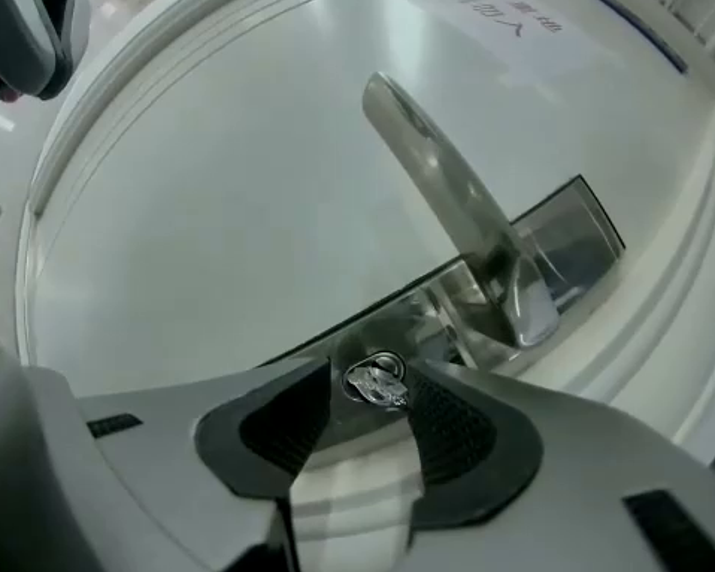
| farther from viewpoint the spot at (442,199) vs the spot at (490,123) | spot at (490,123) |
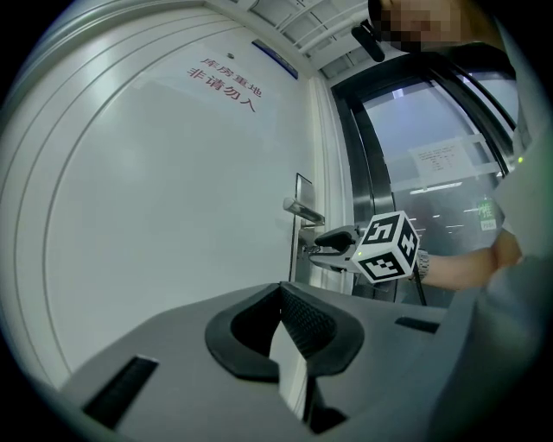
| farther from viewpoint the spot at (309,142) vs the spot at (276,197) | spot at (309,142) |
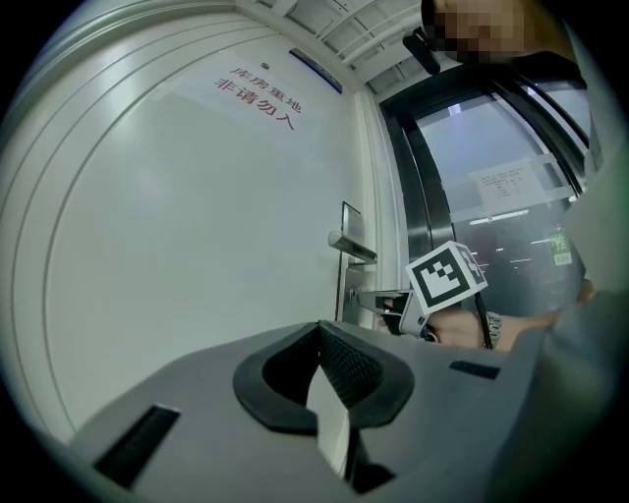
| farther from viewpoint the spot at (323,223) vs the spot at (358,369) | spot at (323,223) |
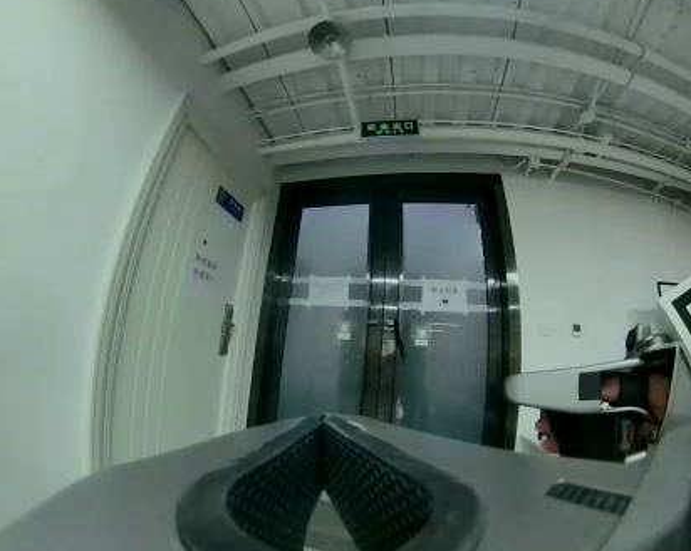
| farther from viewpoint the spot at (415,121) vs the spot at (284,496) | spot at (415,121) |
